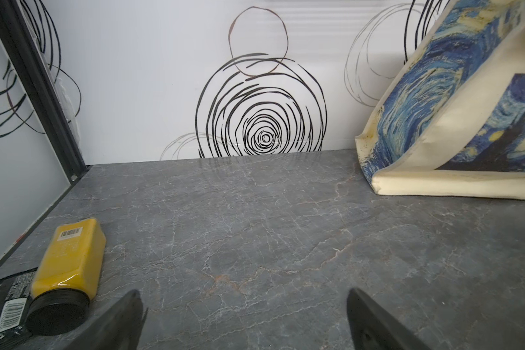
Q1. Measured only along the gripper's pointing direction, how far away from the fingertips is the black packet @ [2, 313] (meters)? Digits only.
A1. 0.060

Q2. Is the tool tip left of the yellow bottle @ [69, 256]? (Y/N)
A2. N

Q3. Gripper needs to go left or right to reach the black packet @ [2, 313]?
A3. left

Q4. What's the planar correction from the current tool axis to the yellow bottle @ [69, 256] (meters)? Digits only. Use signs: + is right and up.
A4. [-0.177, -0.082]

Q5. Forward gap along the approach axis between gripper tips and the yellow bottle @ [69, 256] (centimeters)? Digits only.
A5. 9.9

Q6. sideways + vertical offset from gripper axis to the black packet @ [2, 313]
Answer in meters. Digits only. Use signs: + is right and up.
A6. [-0.219, -0.106]

